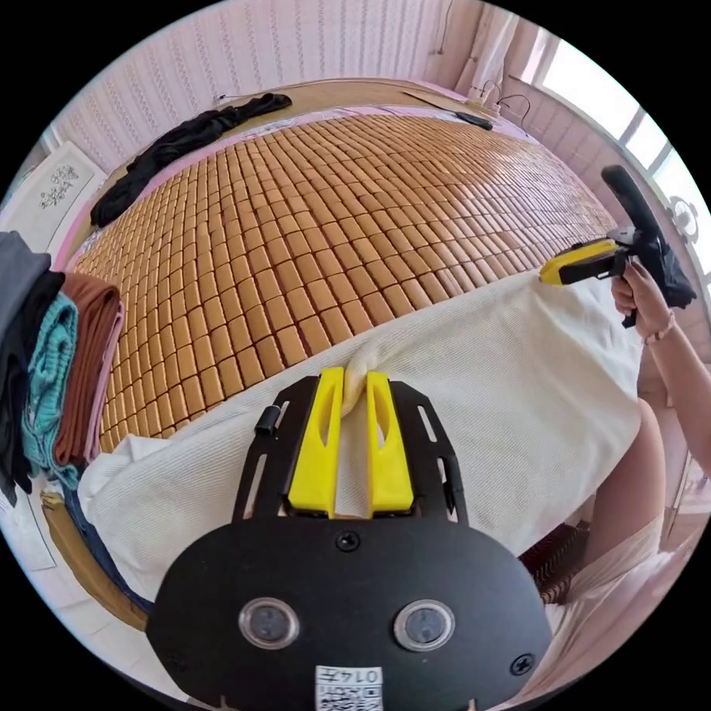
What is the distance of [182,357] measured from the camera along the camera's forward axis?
0.218 m

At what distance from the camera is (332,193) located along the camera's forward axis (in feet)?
0.966

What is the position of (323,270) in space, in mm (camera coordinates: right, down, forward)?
(-38, -102, 252)

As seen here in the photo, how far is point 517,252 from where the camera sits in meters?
0.286

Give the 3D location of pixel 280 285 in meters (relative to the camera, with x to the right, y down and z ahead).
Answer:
(-0.089, -0.083, 0.243)

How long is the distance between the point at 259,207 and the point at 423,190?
0.274 meters

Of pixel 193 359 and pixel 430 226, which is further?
pixel 430 226

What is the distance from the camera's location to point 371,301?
243mm

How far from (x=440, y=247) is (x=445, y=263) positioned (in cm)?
2.8

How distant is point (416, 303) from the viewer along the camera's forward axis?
0.245 metres

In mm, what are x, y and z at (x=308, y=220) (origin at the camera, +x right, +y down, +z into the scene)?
(-66, -192, 275)

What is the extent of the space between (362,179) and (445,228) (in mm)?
166

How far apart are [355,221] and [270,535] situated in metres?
0.335

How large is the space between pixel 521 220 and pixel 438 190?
0.181 metres

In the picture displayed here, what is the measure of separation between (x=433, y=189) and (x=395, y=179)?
0.068m

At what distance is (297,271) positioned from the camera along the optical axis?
251mm

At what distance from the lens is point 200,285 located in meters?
0.243

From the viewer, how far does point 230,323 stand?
0.754ft

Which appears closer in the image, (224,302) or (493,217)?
(224,302)

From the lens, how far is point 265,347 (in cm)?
22.3

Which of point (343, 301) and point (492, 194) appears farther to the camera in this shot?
point (492, 194)
